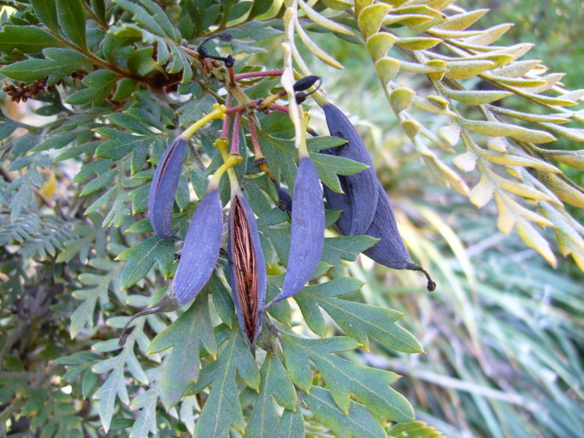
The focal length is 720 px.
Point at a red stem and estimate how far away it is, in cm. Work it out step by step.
Position in the image: (260, 73)
Opposite edges: (235, 76), (283, 72)
Apparent size = √((283 − 235)² + (76 − 72)²) = 48 px
Physical size ≈ 1.3 cm
Depth = focal length × physical size / apparent size = 720 × 1.3 / 48 = 19.5 cm
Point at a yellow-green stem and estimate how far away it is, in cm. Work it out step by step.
Position in the image: (226, 157)
Opposite edges: (219, 139), (237, 191)
Apparent size = √((237 − 219)² + (191 − 139)²) = 55 px
Physical size ≈ 1.4 cm
Depth = focal length × physical size / apparent size = 720 × 1.4 / 55 = 18.3 cm
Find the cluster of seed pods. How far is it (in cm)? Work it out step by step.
Position in the image: (243, 219)
Opposite edges: (125, 327), (376, 178)
Apparent size = √((376 − 125)² + (327 − 178)²) = 292 px
Physical size ≈ 7.3 cm
Depth = focal length × physical size / apparent size = 720 × 7.3 / 292 = 18.0 cm
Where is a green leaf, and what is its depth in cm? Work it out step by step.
Position in the image: (345, 377)
Opposite edges: (280, 340), (412, 413)
Apparent size = √((412 − 280)² + (413 − 340)²) = 151 px
Physical size ≈ 4.0 cm
Depth = focal length × physical size / apparent size = 720 × 4.0 / 151 = 19.1 cm
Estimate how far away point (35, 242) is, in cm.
23.1
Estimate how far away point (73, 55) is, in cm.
20.0
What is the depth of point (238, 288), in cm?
18.0
